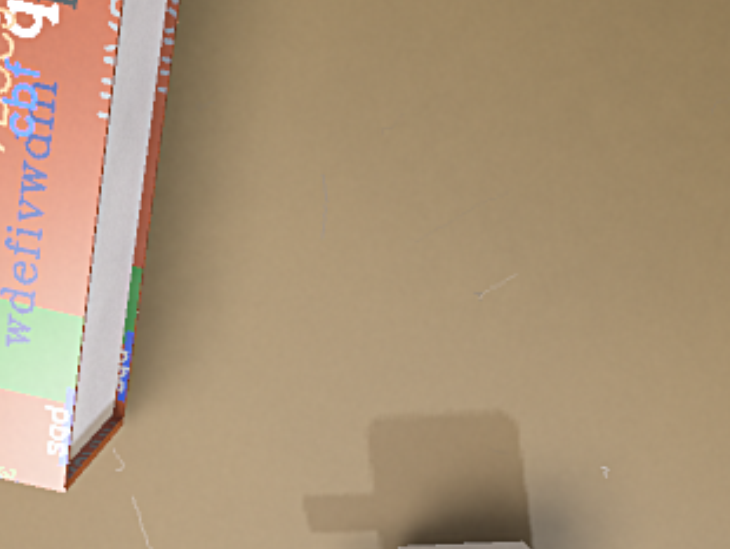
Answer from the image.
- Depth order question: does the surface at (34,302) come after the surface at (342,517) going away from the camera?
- Nope
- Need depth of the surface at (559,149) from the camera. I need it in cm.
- That's 21.7 centimeters.
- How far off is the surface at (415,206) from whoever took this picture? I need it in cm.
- Somewhere near 22.4 centimeters.
